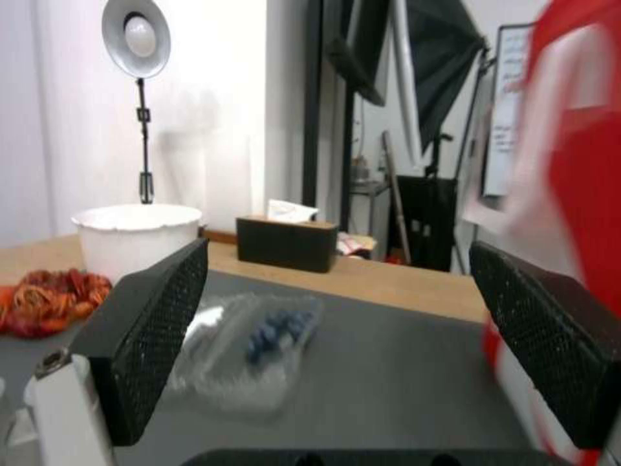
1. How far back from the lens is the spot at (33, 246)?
I'd say 29.5 in.
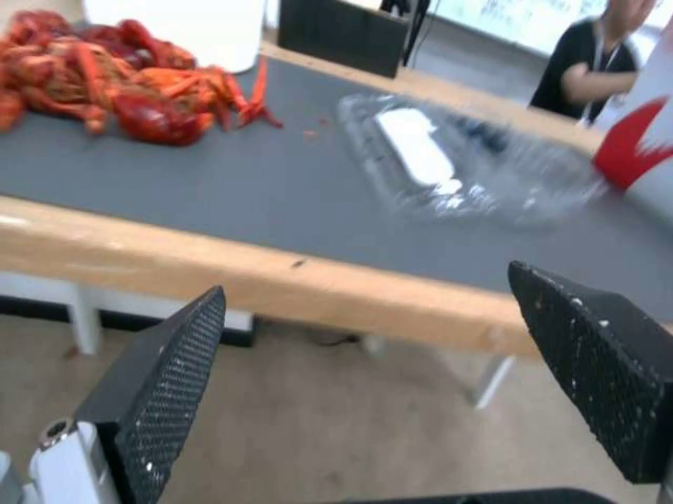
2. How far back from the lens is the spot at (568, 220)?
I'd say 15.0 in.
